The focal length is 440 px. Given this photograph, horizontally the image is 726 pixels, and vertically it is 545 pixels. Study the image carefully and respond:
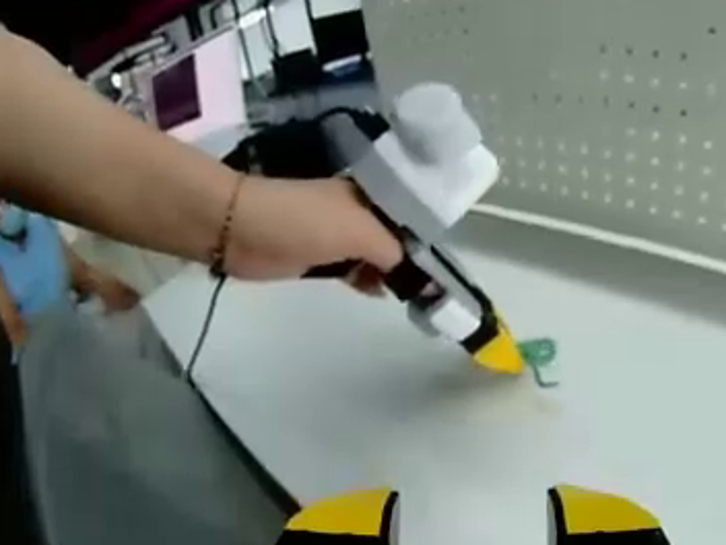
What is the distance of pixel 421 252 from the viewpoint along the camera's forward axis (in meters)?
0.244

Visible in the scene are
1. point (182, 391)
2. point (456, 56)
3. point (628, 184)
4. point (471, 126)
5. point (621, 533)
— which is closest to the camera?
point (621, 533)

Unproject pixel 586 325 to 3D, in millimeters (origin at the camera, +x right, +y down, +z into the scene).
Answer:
(183, 44, 324)

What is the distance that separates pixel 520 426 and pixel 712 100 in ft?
1.012

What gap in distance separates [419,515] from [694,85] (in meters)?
0.390

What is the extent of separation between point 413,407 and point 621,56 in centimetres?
34.6

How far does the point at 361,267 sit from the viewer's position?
0.928 ft

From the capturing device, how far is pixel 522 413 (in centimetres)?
27.5

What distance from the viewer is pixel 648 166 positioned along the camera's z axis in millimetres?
335

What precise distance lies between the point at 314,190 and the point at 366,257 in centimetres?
4.8

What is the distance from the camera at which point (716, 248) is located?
1.027ft

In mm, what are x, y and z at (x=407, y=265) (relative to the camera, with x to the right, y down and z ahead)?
(25, -4, 251)

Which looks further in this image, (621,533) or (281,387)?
(281,387)

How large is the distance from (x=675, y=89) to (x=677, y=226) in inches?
5.38

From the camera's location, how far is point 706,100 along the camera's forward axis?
0.258 meters

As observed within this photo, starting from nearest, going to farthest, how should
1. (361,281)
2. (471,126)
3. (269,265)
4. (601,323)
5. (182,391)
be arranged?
1. (471,126)
2. (269,265)
3. (361,281)
4. (601,323)
5. (182,391)

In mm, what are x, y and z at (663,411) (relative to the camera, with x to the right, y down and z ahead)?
(197, 96, 232)

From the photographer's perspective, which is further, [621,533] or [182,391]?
[182,391]

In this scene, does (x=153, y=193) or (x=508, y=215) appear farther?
(x=508, y=215)

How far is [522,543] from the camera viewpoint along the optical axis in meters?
0.200

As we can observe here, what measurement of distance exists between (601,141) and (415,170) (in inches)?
9.76

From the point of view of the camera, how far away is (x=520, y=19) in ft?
1.175

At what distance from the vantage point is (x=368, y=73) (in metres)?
2.551
